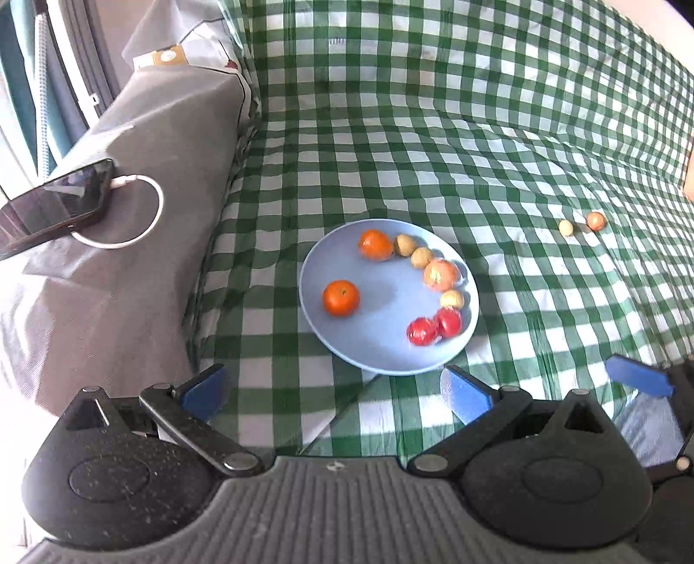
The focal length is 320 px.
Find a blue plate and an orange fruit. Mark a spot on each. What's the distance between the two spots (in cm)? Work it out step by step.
Blue plate: at (369, 339), depth ≈ 32.7 cm
Orange fruit: at (341, 294), depth ≈ 32.4 cm
Offset across the image ≈ 5.5 cm
Depth offset = 32.7 − 32.4 = 0.3 cm
Distance = √(offset across the image² + depth offset²) = √(5.5² + 0.3²) = 5.5 cm
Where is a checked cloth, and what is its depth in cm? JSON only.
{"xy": [478, 124], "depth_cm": 56.8}
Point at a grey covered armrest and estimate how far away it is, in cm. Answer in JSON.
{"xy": [85, 316], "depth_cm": 18.1}
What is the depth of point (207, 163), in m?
0.352
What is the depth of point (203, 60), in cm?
41.2
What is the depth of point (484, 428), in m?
0.072
